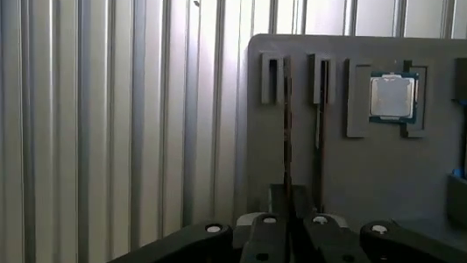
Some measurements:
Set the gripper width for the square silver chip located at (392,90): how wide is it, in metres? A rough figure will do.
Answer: Roughly 0.03 m.
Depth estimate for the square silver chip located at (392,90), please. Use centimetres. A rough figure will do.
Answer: About 25 cm.
